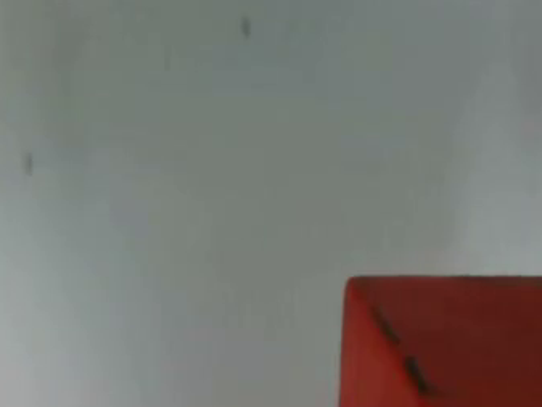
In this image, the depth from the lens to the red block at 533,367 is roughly 12 cm.
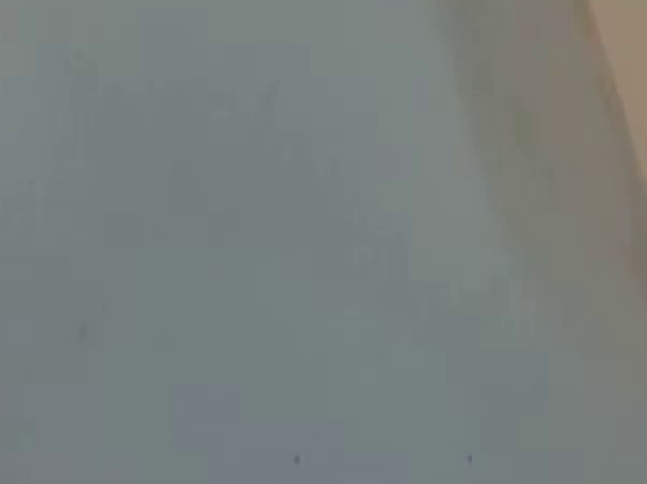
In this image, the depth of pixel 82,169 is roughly 43 cm.
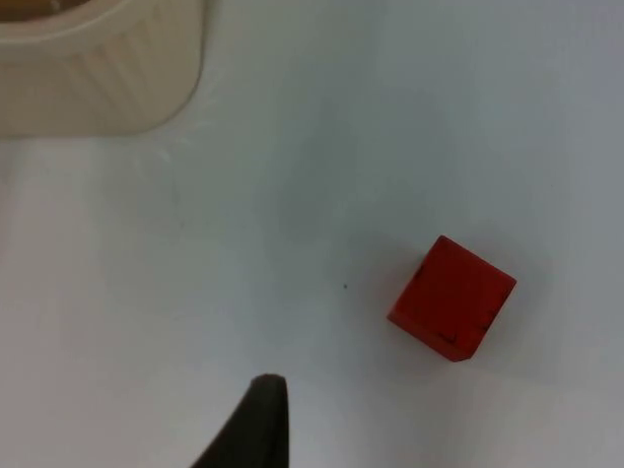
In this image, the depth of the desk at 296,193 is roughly 41 cm.
